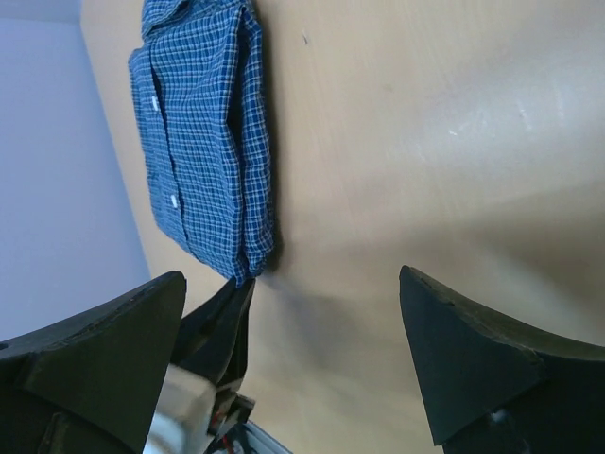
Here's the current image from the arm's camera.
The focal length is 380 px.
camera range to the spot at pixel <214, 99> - 242 millimeters
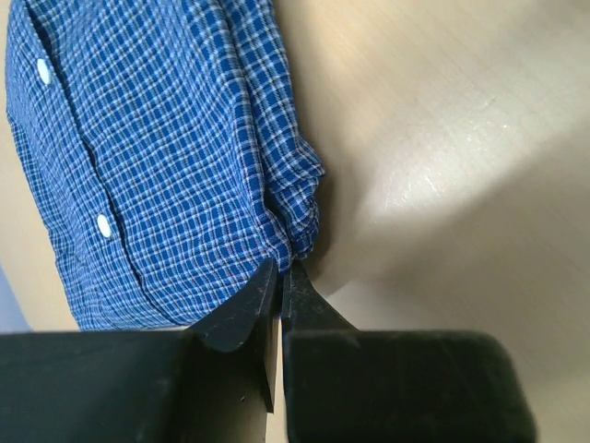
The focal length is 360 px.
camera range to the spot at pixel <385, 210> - 135 millimeters
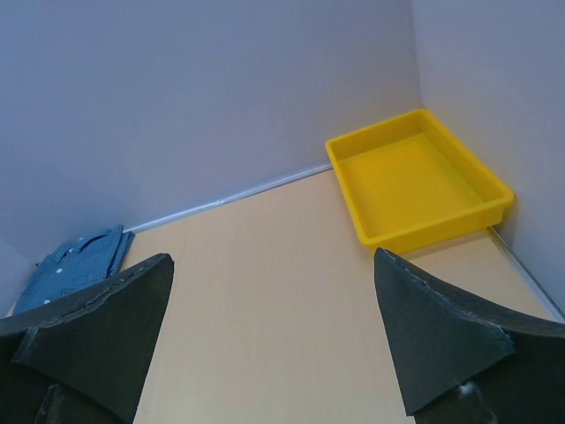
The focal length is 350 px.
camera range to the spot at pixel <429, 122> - 749 millimeters
